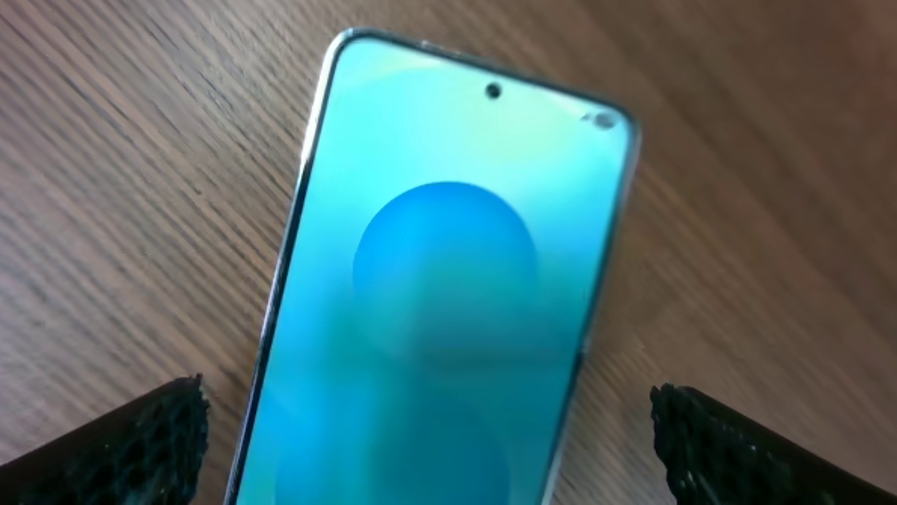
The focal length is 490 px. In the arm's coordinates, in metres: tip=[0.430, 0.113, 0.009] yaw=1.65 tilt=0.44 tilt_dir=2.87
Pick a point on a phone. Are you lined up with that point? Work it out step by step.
Phone: pixel (468, 163)
Spot straight below the gripper: (425, 379)
Offset right in the image ≈ 0.009 m
Offset up in the image ≈ 0.049 m
Image right, in the arm's axes = (cos(yaw), sin(yaw)) = (cos(1.65), sin(1.65)) = (-0.079, 0.997)
Image up, in the arm's axes = (-sin(yaw), cos(yaw)) = (-0.997, -0.079)
Move = offset right × image right + offset up × image up = 0.009 × (-0.079, 0.997) + 0.049 × (-0.997, -0.079) = (-0.050, 0.005) m
Goal = tip + move = (0.430, 0.113) + (-0.050, 0.005) = (0.380, 0.118) m
Distance to move = √((-0.050)² + 0.005²) = 0.050 m
Lined up (within 0.02 m)? 0.050 ≥ 0.02, so no
